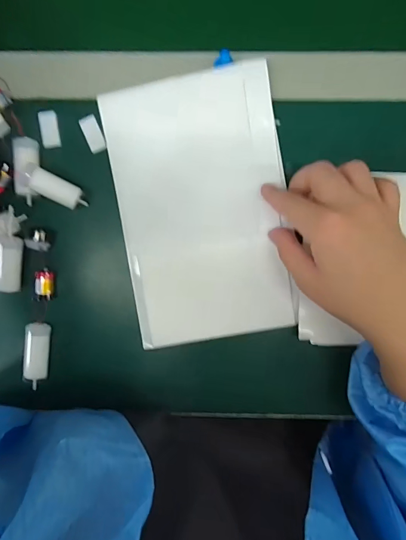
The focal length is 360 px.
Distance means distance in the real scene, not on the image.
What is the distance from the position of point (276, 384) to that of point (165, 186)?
0.752 feet

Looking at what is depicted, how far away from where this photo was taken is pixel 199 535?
0.690 feet

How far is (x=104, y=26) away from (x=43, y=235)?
1.264 ft

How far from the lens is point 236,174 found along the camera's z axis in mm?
331

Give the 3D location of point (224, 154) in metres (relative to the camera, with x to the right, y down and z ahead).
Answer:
(0.020, -0.105, 0.328)

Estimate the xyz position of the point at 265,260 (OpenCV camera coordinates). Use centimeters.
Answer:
(5.8, -0.9, 33.6)

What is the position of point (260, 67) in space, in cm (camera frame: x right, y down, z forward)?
(5.0, -17.7, 31.4)

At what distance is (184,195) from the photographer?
13.33 inches

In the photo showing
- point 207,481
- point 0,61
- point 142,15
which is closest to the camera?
point 207,481

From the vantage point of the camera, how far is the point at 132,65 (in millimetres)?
327

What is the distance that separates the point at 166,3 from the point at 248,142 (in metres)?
0.383

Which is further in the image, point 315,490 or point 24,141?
point 24,141

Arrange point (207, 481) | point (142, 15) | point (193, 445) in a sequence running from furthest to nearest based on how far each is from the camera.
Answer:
point (142, 15) > point (193, 445) > point (207, 481)

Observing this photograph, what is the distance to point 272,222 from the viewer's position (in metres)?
0.330

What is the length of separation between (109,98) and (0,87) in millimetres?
98

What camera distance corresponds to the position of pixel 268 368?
38.2cm

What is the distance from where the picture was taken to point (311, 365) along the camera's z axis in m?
0.369

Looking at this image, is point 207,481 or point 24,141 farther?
point 24,141

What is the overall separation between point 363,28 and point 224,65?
0.374 meters

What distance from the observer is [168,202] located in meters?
0.339

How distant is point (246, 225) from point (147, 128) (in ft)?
0.412

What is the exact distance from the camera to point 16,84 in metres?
0.324

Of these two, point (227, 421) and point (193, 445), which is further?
point (227, 421)
